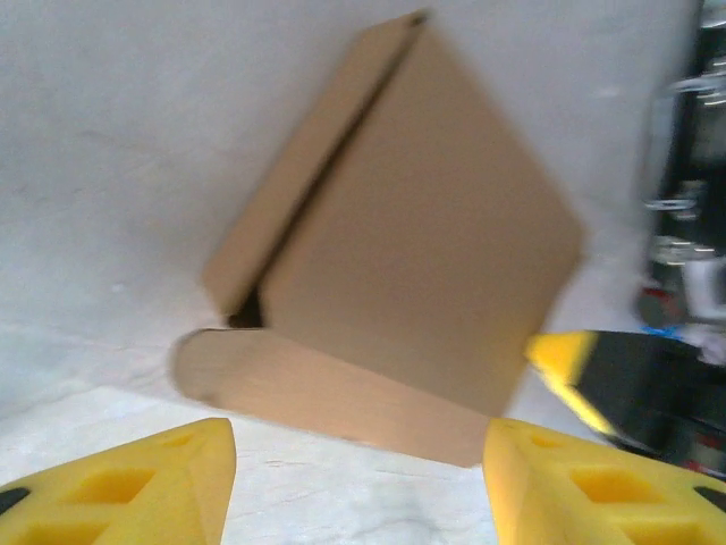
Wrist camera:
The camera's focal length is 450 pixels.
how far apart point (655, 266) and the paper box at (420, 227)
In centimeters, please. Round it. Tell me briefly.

Between point (655, 266) and the paper box at (420, 227), the distance is 34 cm.

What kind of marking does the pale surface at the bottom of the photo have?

It has faint grey, marble-like veins and streaks.

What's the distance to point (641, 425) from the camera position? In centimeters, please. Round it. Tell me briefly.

Point (641, 425) has a depth from the camera of 23 cm.

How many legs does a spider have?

A spider has eight legs.

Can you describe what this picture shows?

A brown cardboard box with partly open flaps sits on a pale surface between two yellow gripper fingers, with another black and yellow gripper and some blurry clutter on the right.

